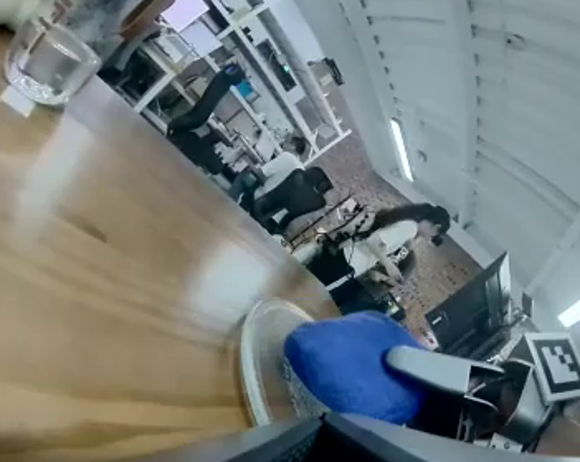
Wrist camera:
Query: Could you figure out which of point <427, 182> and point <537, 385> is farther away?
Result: point <427, 182>
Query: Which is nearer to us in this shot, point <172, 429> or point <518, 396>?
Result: point <172, 429>
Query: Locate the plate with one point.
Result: <258, 368>
